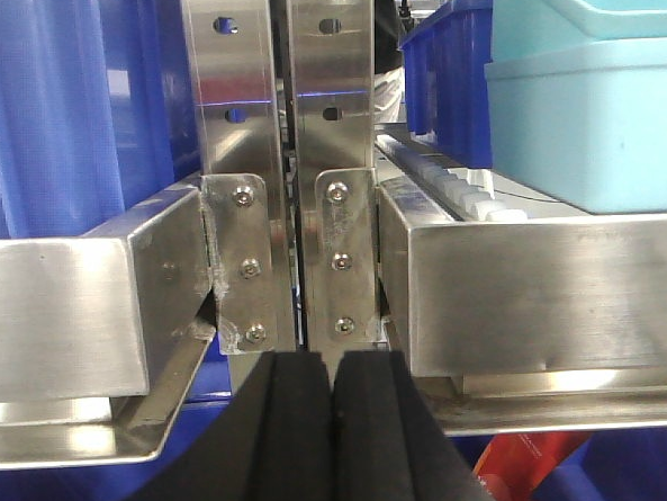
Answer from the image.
**Question:** Please give distance of the spot at pixel (41, 146) from the light blue bin @ (588, 108).
**Answer:** Straight line: 302 millimeters.

**Question:** Now determine: the light blue bin @ (588, 108) or the spot at pixel (41, 146), which is farther from the camera?
**Answer:** The light blue bin @ (588, 108) is further.

**Question:** what depth is the spot at pixel (605, 43) at
**Answer:** Approximately 320 millimeters.

